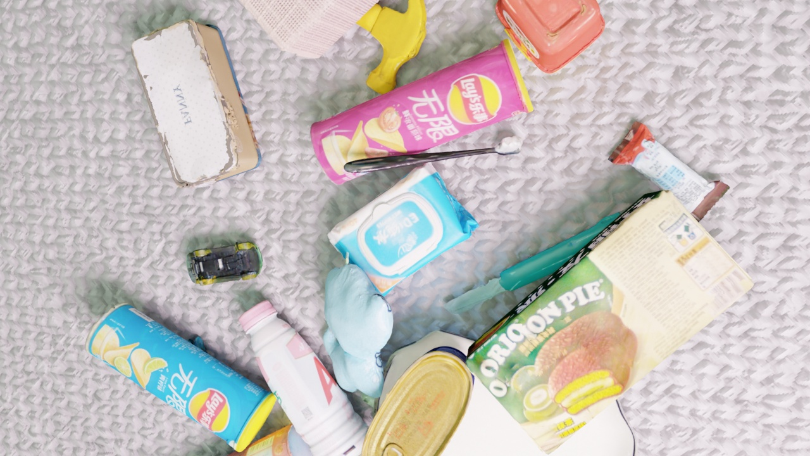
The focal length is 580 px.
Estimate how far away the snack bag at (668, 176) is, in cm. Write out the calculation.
Edge pixels: (622, 139), (714, 205)
Physical size across the view ~ 10.6 cm
Size in pixels = sqrt((714 - 622)**2 + (205 - 139)**2) = 113 px
Depth = focal length * physical size / size in pixels = 580 * 10.6 / 113 = 54.4 cm
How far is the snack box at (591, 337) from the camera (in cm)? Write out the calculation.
Edge pixels: (504, 408), (706, 230)
Physical size across the view ~ 24.9 cm
Size in pixels = sqrt((706 - 504)**2 + (408 - 230)**2) = 269 px
Depth = focal length * physical size / size in pixels = 580 * 24.9 / 269 = 53.7 cm
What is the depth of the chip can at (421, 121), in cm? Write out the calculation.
Edge pixels: (314, 153), (520, 74)
Physical size across the view ~ 21.7 cm
Size in pixels = sqrt((520 - 314)**2 + (153 - 74)**2) = 221 px
Depth = focal length * physical size / size in pixels = 580 * 21.7 / 221 = 57.0 cm
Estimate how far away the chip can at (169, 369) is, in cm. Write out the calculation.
Edge pixels: (99, 318), (261, 426)
Physical size across the view ~ 22.1 cm
Size in pixels = sqrt((261 - 99)**2 + (426 - 318)**2) = 195 px
Depth = focal length * physical size / size in pixels = 580 * 22.1 / 195 = 65.7 cm
